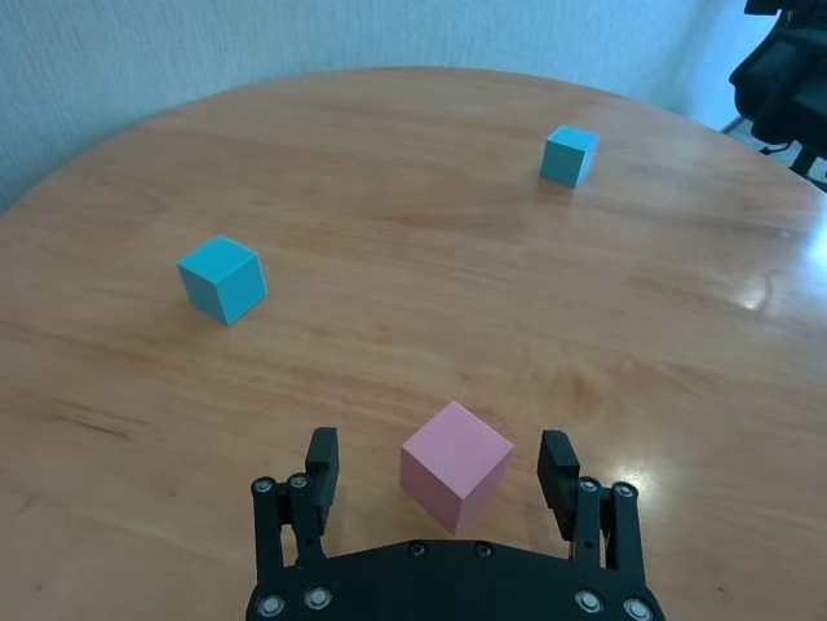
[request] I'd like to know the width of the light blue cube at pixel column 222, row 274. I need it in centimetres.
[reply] 4.4 cm
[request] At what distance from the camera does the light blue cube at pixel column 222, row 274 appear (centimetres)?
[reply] 25.4 cm
